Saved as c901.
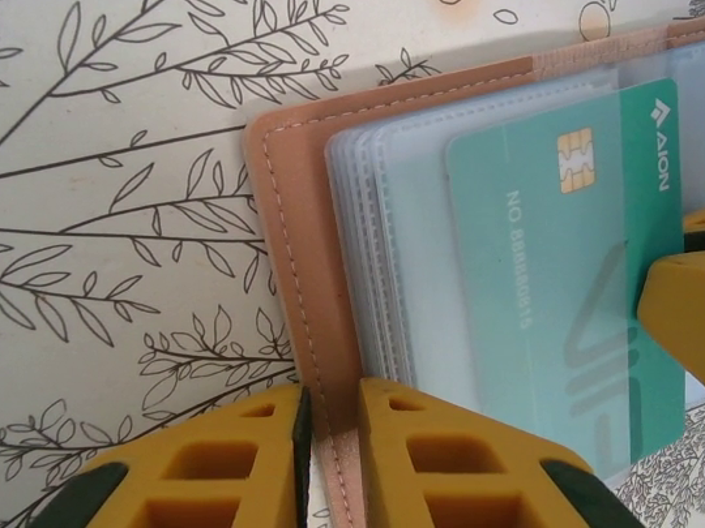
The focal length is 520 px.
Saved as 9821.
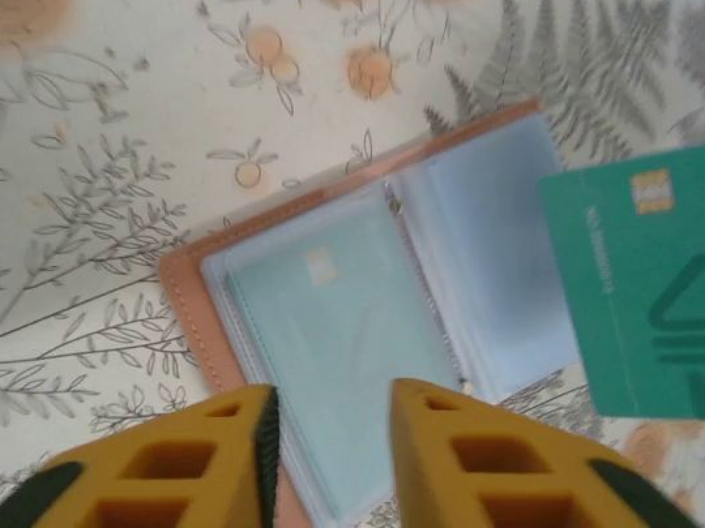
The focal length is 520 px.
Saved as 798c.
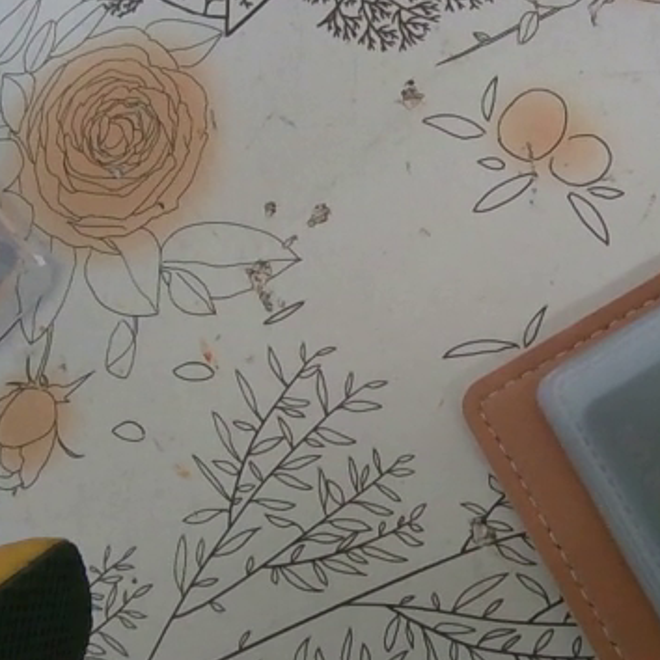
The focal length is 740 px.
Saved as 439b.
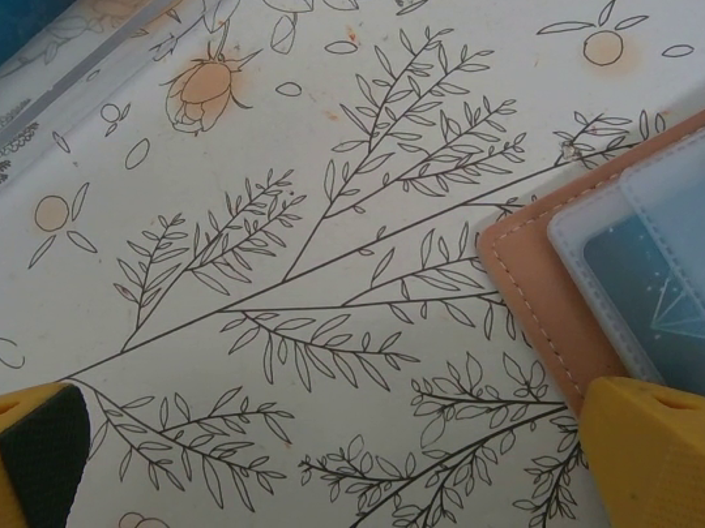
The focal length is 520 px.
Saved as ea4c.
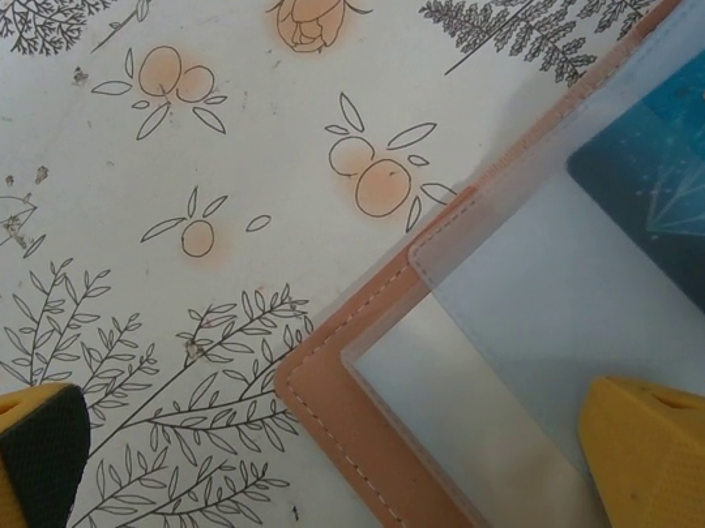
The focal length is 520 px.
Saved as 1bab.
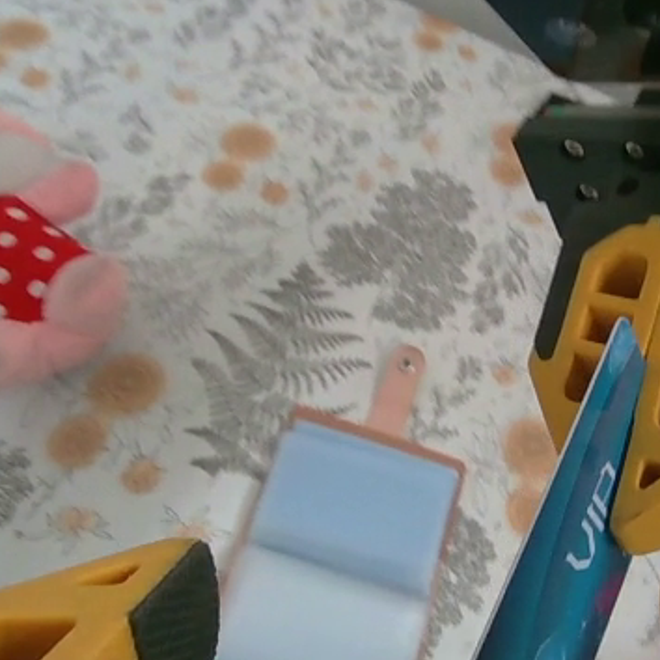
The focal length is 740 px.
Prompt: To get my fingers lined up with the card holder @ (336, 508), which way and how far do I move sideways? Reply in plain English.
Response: Roughly 4.9 cm left.

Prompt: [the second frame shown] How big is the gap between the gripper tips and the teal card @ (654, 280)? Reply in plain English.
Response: 10.2 cm in a straight line.

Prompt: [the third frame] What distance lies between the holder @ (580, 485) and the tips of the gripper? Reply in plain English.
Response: 2.9 cm away.

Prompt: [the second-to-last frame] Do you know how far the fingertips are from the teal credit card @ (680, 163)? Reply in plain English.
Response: Roughly 7.9 cm.

